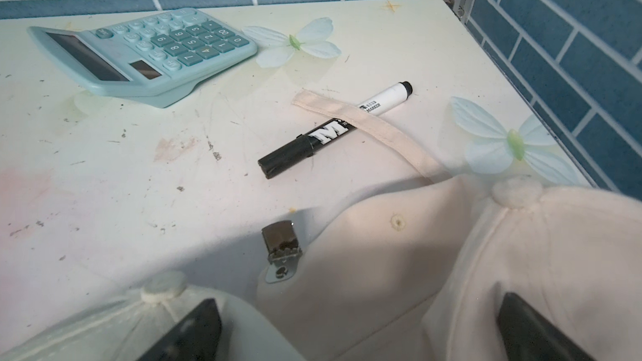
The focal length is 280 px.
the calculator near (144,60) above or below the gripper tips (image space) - Above.
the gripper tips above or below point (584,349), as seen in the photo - Above.
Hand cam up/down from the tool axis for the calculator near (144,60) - Up.
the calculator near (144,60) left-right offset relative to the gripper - Left by 7 inches.
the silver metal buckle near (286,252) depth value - 6 inches.
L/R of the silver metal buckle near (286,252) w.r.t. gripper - Left.
